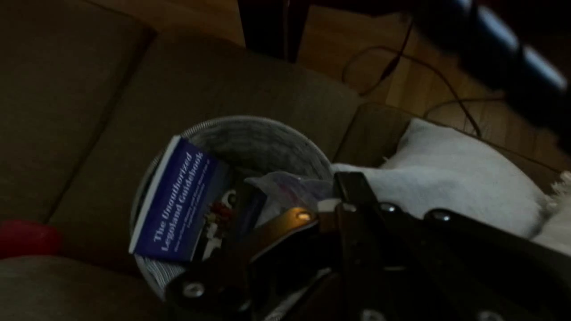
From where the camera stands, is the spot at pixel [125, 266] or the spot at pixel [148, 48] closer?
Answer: The spot at pixel [125, 266].
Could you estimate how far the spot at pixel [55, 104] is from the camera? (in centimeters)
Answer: 76.1 centimeters.
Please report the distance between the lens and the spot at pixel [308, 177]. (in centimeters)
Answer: 51.0 centimeters.
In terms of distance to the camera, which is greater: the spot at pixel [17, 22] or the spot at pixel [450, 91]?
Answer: The spot at pixel [450, 91].
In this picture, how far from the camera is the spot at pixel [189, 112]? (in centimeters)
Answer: 75.4 centimeters.
